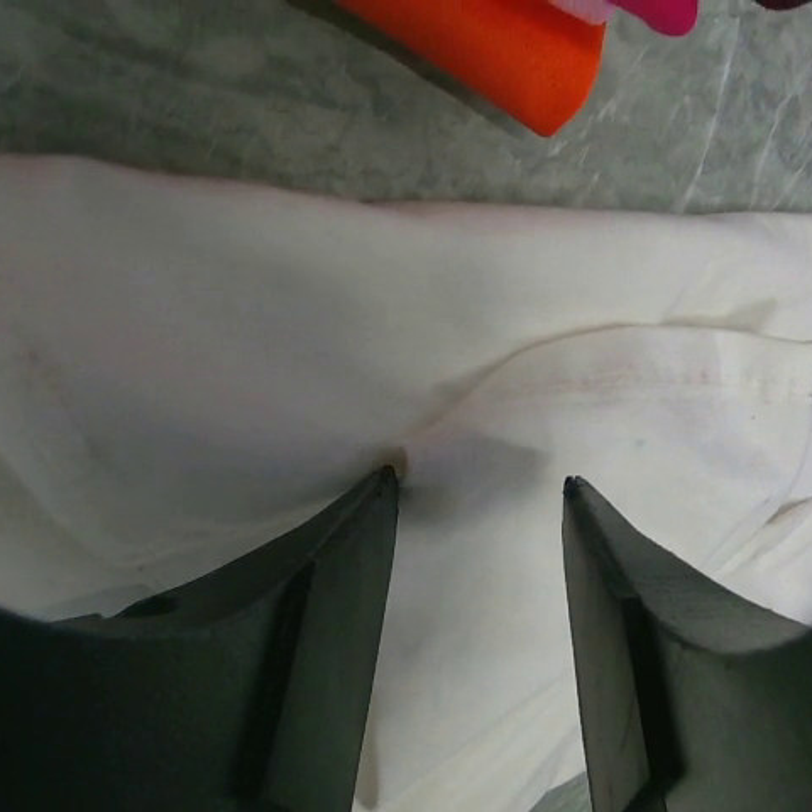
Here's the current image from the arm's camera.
Query: lateral offset of the white cloth near 197,354 from the end effector's fingertips. I need it in mm. Tell me briefly.
Result: 51 mm left, more or less.
